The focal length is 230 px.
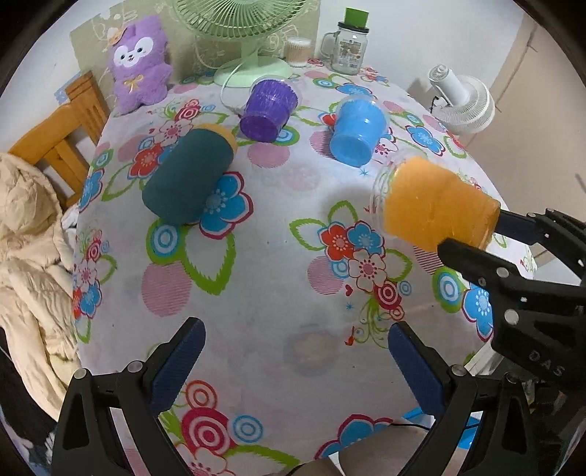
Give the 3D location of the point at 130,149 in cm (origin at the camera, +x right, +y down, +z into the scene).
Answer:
(-26.7, -17.2, 26.4)

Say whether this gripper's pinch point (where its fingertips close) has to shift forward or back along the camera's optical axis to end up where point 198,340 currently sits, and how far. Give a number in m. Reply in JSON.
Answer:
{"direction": "back", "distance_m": 0.029}

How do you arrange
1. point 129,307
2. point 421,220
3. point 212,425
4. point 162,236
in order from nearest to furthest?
point 421,220
point 212,425
point 129,307
point 162,236

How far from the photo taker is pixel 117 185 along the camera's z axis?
0.770ft

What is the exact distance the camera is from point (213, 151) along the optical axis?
0.20 meters

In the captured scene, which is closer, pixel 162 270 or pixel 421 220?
pixel 421 220

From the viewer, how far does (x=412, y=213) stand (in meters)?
0.12

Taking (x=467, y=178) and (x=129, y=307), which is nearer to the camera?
(x=129, y=307)

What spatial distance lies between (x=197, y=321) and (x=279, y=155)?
22.7 cm

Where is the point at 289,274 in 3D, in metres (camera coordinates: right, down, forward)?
(-0.005, 0.018, 0.205)

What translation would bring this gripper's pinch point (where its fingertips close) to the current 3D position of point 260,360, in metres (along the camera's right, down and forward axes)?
(-0.029, 0.054, 0.043)

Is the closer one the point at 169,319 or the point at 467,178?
the point at 169,319

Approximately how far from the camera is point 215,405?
0.503 ft

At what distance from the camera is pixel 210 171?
0.21 meters

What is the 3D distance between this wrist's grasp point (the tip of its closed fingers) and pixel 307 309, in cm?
6.6

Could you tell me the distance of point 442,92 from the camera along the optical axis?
491 millimetres

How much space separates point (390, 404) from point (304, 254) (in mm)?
169

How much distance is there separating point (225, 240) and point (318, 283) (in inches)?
3.88

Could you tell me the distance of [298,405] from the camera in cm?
16.0

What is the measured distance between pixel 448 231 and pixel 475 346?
0.19m

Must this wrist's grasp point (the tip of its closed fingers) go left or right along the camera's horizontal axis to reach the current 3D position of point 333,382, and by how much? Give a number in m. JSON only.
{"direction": "right", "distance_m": 0.033}

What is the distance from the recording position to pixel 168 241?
0.684 ft

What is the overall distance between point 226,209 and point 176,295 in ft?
0.34

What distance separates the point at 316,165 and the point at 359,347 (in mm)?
210

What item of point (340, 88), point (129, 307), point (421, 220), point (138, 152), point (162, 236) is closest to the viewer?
point (421, 220)

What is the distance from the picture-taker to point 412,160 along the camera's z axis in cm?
12.5

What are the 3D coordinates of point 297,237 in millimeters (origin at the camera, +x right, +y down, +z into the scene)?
(3, -18, 221)
